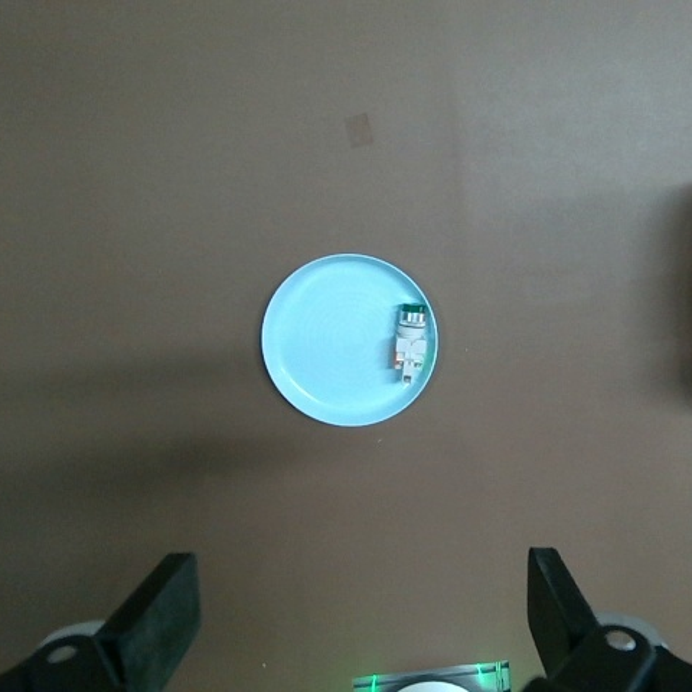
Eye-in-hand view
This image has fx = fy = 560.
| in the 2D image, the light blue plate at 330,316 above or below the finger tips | above |
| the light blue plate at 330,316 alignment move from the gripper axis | 6.4 cm left; 6.2 cm up |
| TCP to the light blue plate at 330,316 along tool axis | 43.3 cm |
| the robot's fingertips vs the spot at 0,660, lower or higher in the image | higher |
